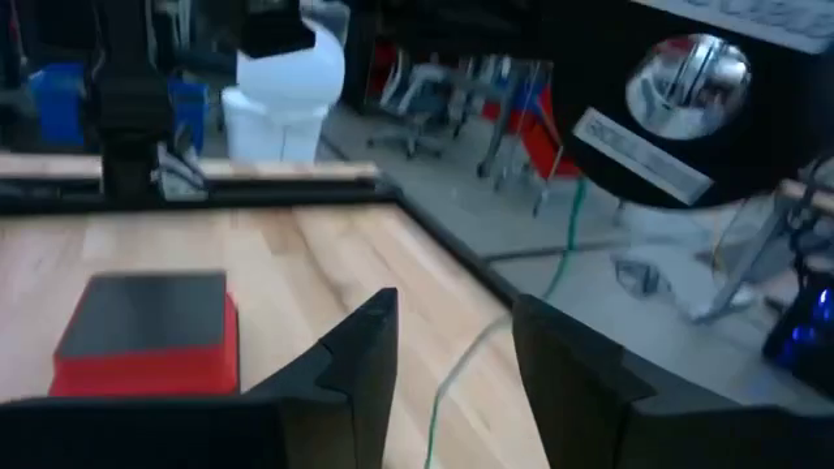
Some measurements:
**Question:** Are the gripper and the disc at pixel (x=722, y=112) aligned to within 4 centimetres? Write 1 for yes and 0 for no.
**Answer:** 0

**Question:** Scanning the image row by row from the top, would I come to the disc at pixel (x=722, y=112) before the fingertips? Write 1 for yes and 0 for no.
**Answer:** 1

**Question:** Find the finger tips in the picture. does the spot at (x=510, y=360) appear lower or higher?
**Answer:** lower

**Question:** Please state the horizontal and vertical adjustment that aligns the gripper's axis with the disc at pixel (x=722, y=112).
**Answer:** right: 63 millimetres / up: 48 millimetres

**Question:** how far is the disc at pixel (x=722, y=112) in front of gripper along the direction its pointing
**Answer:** about 9 millimetres

